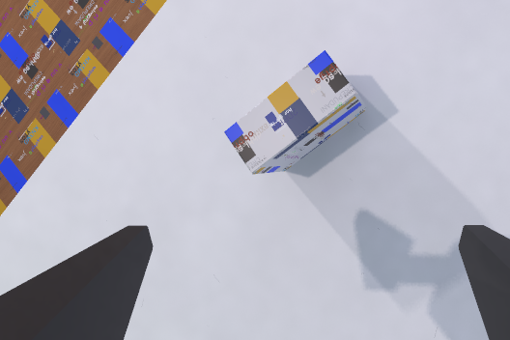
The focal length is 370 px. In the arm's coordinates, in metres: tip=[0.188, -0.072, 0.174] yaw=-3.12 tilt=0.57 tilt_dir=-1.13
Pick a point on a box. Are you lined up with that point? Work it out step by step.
Box: at (296, 117)
Spot straight below the gripper: (357, 193)
Gap right in the image ≈ -0.025 m
Gap up in the image ≈ 0.045 m
Image right, in the arm's axes = (cos(yaw), sin(yaw)) = (cos(-3.12), sin(-3.12)) = (-1.000, -0.022)
Image up, in the arm's axes = (-sin(yaw), cos(yaw)) = (0.022, -1.000)
Move = gap right × image right + gap up × image up = -0.025 × (-1.000, -0.022) + 0.045 × (0.022, -1.000) = (0.026, -0.044) m
New position = tip + move = (0.188, -0.072) + (0.026, -0.044) = (0.214, -0.116) m
Distance to move = √(0.026² + (-0.044)²) = 0.051 m
Lined up (within 0.02 m)? 0.051 ≥ 0.02, so no
